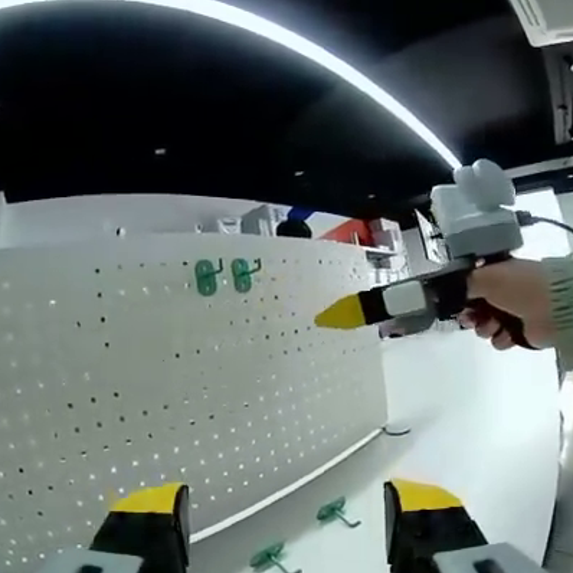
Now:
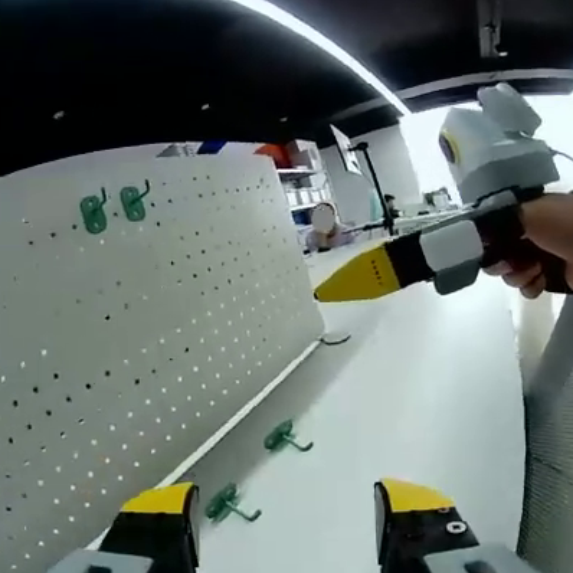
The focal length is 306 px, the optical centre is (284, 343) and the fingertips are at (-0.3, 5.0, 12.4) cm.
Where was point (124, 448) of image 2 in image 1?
[161, 478]
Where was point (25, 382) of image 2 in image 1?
[85, 390]
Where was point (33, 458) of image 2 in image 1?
[71, 459]
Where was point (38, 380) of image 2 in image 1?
[97, 393]
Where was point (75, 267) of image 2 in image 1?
[176, 320]
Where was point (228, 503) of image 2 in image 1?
[272, 557]
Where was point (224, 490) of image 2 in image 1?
[271, 547]
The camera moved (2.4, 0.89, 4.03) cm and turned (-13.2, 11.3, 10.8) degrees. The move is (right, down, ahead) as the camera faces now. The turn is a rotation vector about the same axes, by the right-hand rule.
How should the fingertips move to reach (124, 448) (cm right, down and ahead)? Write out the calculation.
Match in image 1: (161, 478)
Lens distortion: too large to triangulate
Depth ≈ 28.4 cm
Right of the camera ≈ -17.3 cm
Down from the camera ≈ 11.3 cm
From the fingertips = (right, down, depth) - fingertips = (-17.3, 11.3, 28.4) - (-0.3, 5.0, 12.4) = (-17.0, 6.3, 16.0) cm
Between the fingers? no
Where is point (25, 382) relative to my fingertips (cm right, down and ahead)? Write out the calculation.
Match in image 1: (85, 390)
Lens distortion: too large to triangulate
Depth ≈ 20.4 cm
Right of the camera ≈ -23.9 cm
Down from the camera ≈ 3.6 cm
From the fingertips = (right, down, depth) - fingertips = (-23.9, 3.6, 20.4) - (-0.3, 5.0, 12.4) = (-23.6, -1.4, 8.0) cm
Between the fingers? no
